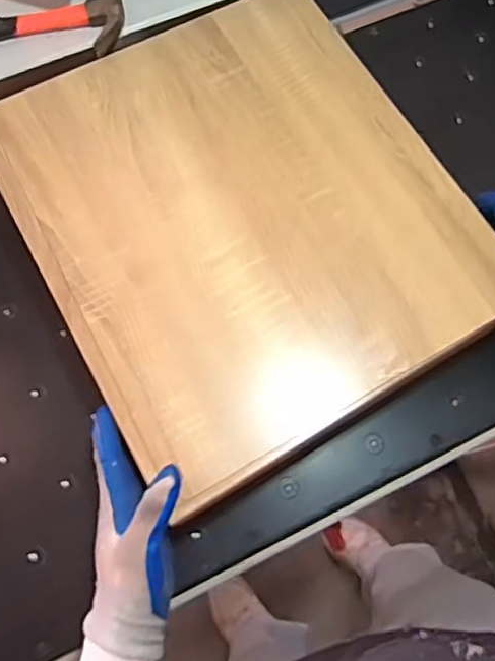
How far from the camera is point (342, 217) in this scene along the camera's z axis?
59.1 cm

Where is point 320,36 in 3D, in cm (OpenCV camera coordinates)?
(8.1, -32.4, 64.8)

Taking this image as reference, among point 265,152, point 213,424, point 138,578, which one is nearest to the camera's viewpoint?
point 138,578

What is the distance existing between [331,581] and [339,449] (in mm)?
975

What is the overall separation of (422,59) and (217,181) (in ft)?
1.217

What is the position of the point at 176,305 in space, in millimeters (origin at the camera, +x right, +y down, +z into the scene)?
(-65, -24, 573)

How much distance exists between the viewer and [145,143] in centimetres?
61.5

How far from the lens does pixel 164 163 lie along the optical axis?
24.07 inches

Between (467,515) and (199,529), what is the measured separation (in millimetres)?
1125

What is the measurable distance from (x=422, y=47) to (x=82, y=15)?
1.425ft

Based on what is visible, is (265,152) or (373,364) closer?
(373,364)

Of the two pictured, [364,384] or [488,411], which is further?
[488,411]

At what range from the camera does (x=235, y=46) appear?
2.136 feet

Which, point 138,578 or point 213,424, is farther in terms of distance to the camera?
point 213,424

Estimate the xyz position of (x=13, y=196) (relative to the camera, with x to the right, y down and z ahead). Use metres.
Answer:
(-0.231, -0.133, 0.602)

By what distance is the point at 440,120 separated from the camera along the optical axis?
0.761 meters

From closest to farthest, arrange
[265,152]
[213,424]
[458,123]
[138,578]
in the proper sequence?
1. [138,578]
2. [213,424]
3. [265,152]
4. [458,123]

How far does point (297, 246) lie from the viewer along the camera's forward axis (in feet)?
1.924

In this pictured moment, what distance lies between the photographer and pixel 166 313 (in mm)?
571

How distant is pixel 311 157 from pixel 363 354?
20.5 centimetres

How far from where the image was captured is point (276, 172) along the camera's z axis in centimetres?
60.7

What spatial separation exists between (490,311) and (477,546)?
114.3 cm

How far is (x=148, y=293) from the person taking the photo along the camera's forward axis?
57.6 centimetres
